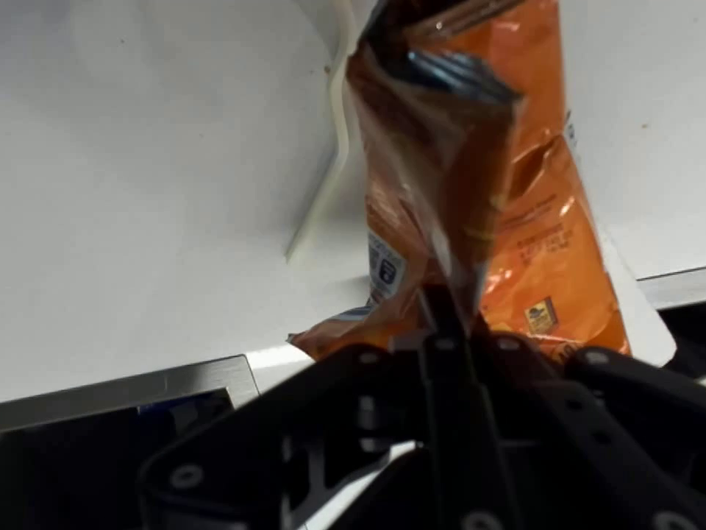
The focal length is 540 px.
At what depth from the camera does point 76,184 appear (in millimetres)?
268

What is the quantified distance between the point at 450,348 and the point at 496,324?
1.15 inches

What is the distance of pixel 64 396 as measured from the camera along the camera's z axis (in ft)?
1.015

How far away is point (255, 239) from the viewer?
0.891 feet

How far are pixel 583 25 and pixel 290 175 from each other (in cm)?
14.3

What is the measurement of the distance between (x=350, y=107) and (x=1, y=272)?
207 mm

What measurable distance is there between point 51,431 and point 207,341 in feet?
0.409

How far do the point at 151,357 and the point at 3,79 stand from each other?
0.156 meters

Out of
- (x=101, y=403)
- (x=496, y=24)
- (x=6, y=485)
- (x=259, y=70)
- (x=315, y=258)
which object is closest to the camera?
(x=496, y=24)

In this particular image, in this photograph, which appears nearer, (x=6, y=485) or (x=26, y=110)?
(x=26, y=110)

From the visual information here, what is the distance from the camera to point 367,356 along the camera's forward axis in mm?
122

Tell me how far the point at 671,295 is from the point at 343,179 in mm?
169

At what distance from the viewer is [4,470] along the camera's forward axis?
348 mm

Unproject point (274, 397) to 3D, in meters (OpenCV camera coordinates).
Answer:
(-0.016, 0.026, 0.107)

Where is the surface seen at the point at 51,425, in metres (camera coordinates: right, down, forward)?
(-0.181, 0.096, 0.321)

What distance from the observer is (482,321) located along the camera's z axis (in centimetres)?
14.3

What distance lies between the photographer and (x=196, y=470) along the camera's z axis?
8.6 centimetres

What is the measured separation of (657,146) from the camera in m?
0.244

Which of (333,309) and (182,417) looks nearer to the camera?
(333,309)

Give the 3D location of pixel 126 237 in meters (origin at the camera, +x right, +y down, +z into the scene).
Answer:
(-0.116, -0.014, 0.276)

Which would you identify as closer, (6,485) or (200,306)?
(200,306)

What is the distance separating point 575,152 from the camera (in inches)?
9.73

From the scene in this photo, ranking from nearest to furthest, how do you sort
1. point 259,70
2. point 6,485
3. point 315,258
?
point 259,70 < point 315,258 < point 6,485
